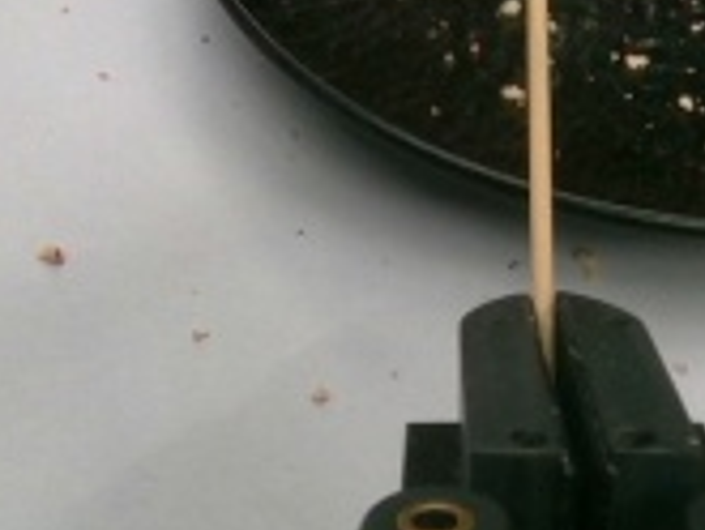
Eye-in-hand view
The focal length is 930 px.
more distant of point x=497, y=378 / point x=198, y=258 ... point x=198, y=258
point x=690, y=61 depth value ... 19 cm
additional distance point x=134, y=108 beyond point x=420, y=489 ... 12 cm
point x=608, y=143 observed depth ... 17 cm
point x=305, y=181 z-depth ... 18 cm
